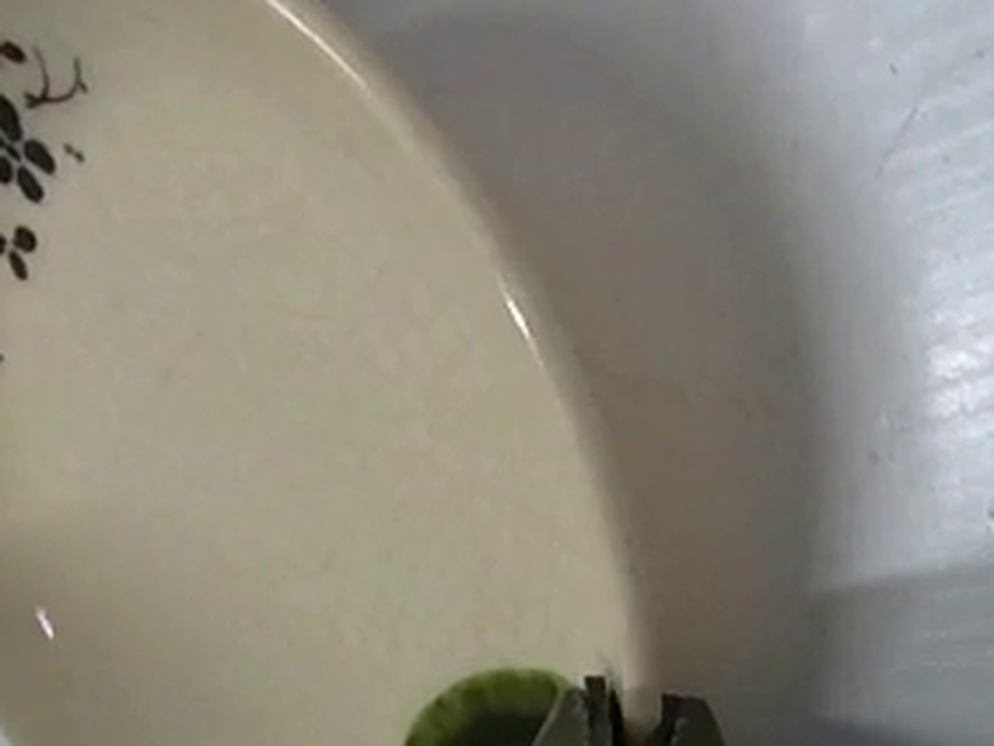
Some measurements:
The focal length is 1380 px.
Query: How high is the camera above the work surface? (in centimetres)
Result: 12.1 centimeters
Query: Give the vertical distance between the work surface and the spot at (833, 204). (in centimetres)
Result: 0.0 centimeters
